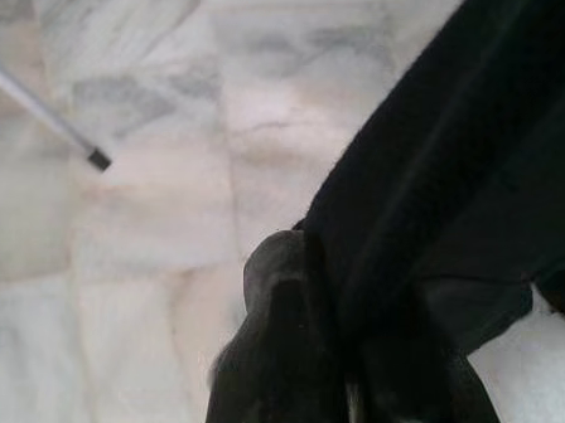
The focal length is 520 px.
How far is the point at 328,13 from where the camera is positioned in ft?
2.830

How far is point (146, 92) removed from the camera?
87.8 centimetres

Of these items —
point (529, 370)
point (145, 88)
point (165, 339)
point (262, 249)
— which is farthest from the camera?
point (145, 88)

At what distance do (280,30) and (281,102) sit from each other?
134 mm

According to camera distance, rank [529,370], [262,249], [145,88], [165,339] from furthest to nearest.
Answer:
[145,88]
[165,339]
[529,370]
[262,249]

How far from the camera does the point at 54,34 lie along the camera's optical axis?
94.1 cm

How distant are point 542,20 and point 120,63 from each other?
3.034 feet

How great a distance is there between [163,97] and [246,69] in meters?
0.148

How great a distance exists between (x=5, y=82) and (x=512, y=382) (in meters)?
0.818

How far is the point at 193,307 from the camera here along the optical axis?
2.533ft

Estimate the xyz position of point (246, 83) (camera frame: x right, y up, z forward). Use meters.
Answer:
(-0.060, 0.211, 0.852)

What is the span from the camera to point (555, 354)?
67.2 cm

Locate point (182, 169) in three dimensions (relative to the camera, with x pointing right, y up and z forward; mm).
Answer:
(-162, 67, 829)

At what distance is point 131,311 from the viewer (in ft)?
2.579

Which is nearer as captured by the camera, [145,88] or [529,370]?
[529,370]

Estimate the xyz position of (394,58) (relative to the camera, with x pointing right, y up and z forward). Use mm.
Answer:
(179, 245, 824)

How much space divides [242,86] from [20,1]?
19.34 inches

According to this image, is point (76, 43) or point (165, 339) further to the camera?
point (76, 43)

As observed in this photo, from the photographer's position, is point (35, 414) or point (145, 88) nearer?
point (35, 414)

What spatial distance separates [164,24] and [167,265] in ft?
1.415

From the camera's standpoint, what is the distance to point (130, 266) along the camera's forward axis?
804mm

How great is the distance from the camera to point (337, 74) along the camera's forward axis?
32.72 inches

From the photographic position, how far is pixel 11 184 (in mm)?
873
